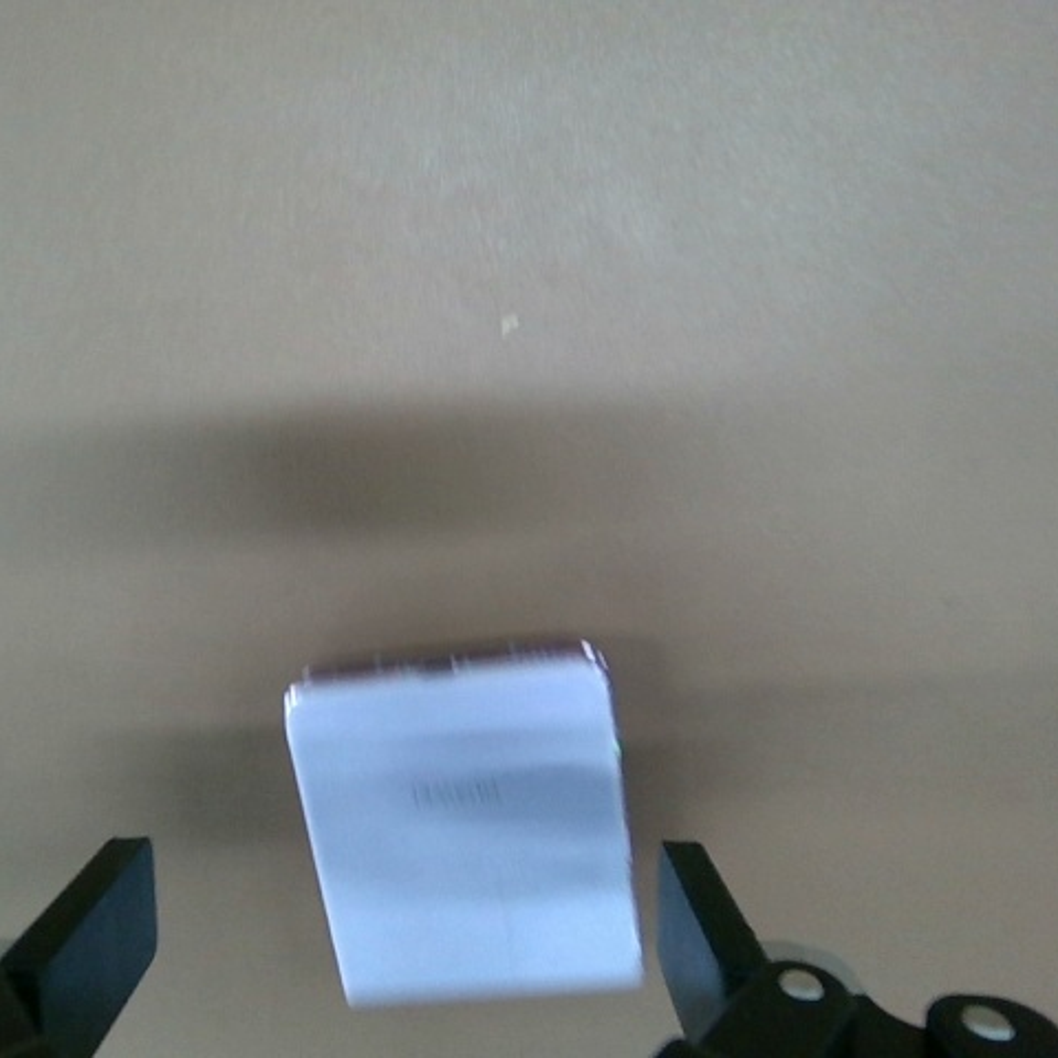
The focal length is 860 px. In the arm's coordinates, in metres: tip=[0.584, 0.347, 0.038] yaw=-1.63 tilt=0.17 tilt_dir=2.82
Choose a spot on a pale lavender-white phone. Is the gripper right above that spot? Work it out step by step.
Pale lavender-white phone: pixel (459, 827)
Where the gripper would land: (421, 779)
Offset right in the picture: about 0.009 m
Offset up in the picture: about -0.013 m
Picture right, in the arm's axes = (cos(yaw), sin(yaw)) = (cos(-1.63), sin(-1.63)) = (-0.059, -0.998)
Picture up, in the arm's axes = (-sin(yaw), cos(yaw)) = (0.998, -0.059)
Move = offset right * picture right + offset up * picture up = 0.009 * (-0.059, -0.998) + (-0.013) * (0.998, -0.059) = (-0.014, -0.008) m
Goal = tip + move = (0.584, 0.347) + (-0.014, -0.008) = (0.570, 0.339) m
Distance to move = sqrt((-0.014)^2 + (-0.008)^2) = 0.016 m
Lined up (within 0.02 m)? 0.016 < 0.02, so yes
